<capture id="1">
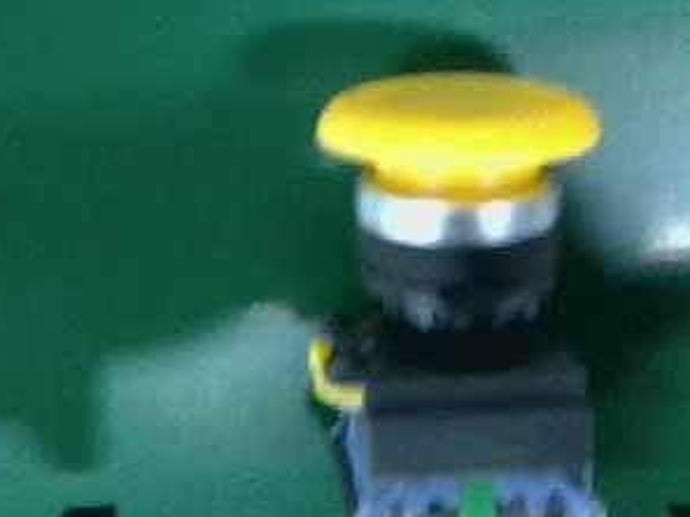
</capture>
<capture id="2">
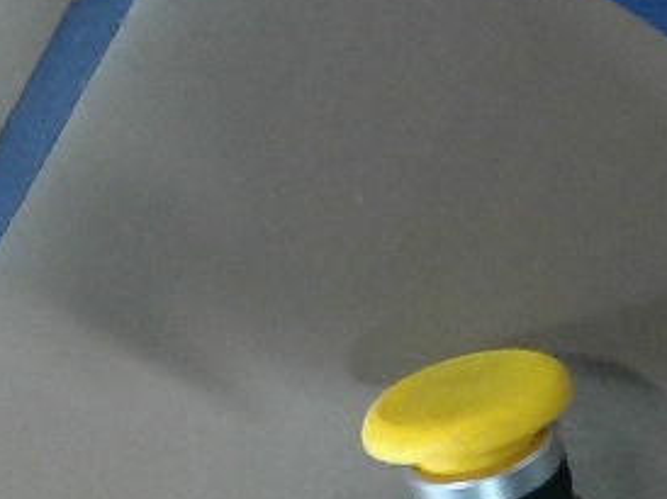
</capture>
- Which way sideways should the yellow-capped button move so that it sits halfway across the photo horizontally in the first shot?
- left
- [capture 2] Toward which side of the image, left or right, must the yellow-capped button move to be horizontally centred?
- left
